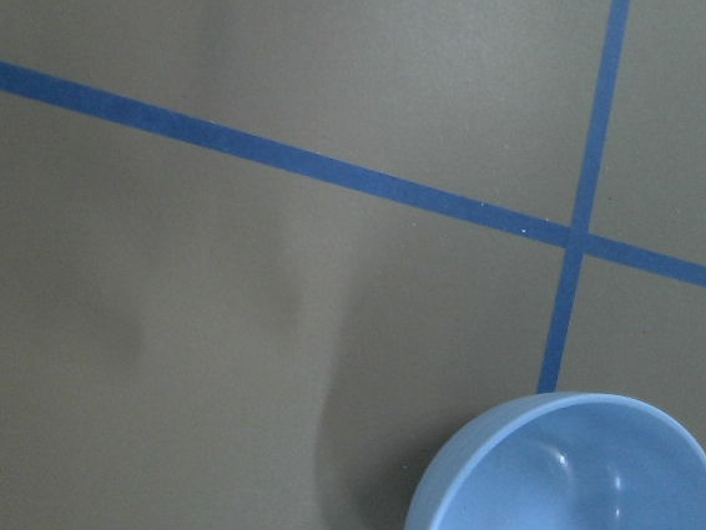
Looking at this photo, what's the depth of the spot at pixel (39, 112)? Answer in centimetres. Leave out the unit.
20.3
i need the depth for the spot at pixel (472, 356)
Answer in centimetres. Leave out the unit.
25.8
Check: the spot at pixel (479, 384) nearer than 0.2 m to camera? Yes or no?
no
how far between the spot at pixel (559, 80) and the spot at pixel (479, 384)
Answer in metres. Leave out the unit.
0.143
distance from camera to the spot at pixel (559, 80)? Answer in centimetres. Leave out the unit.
26.6
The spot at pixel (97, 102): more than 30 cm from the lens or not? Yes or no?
no
